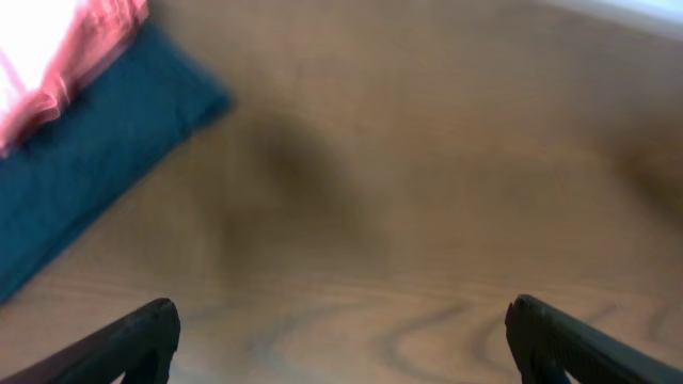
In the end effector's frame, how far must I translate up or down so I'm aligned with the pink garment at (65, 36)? 0.065 m up
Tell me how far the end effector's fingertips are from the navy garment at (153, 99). 0.265 m
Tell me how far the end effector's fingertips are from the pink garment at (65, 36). 0.262 m
